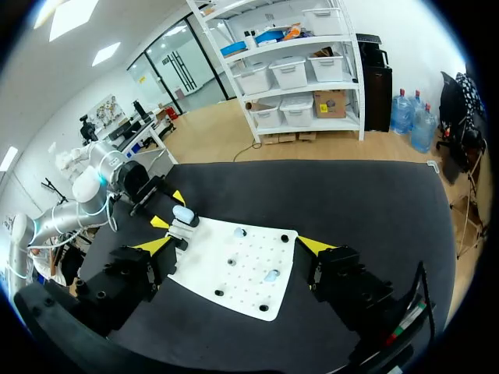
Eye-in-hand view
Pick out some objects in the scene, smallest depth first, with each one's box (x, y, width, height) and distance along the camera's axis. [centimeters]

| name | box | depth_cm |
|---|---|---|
| white perforated board | [168, 217, 129, 104] | 25.1 |
| light blue plastic object | [172, 205, 23, 19] | 32.3 |
| white plastic storage bin | [308, 53, 36, 29] | 97.3 |
| white metal shelf | [242, 72, 117, 29] | 97.7 |
| white plastic storage bin | [269, 57, 39, 33] | 107.0 |
| light blue plastic object | [221, 41, 26, 15] | 111.8 |
| white plastic storage bin | [234, 62, 38, 33] | 123.8 |
| white metal shelf | [257, 110, 103, 25] | 127.0 |
| cardboard box | [314, 90, 32, 28] | 127.8 |
| white plastic storage bin | [280, 93, 34, 34] | 134.5 |
| cardboard box | [299, 132, 18, 8] | 155.6 |
| white plastic storage bin | [252, 97, 32, 32] | 156.5 |
| cardboard box | [278, 132, 18, 11] | 166.3 |
| cardboard box | [260, 134, 19, 11] | 174.9 |

